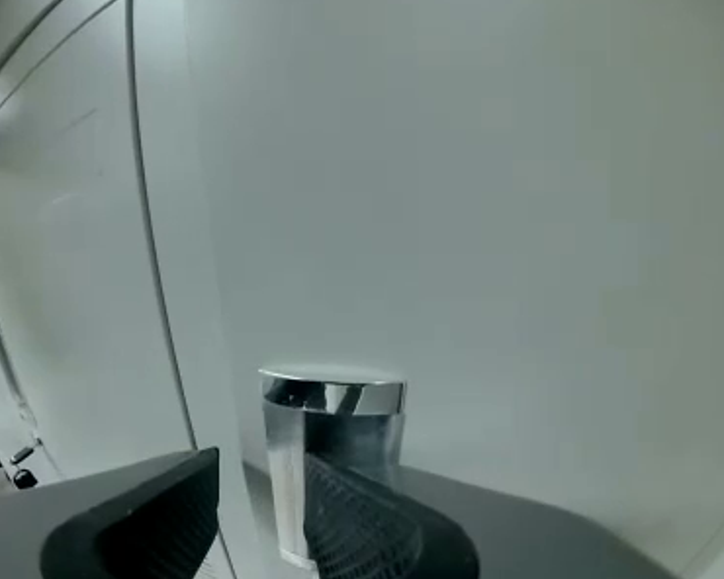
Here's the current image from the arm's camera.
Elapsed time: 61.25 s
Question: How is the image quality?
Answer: The image is soft and slightly blurry, with dim, greenish lighting.

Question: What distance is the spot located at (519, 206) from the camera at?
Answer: 7.6 centimeters.

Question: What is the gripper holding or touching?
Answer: One of its dark fingers appears to be at or against a shiny metallic fitting on a pale surface, but nothing is clearly gripped.

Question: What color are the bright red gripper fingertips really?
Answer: Black

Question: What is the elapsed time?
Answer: 61.25 s

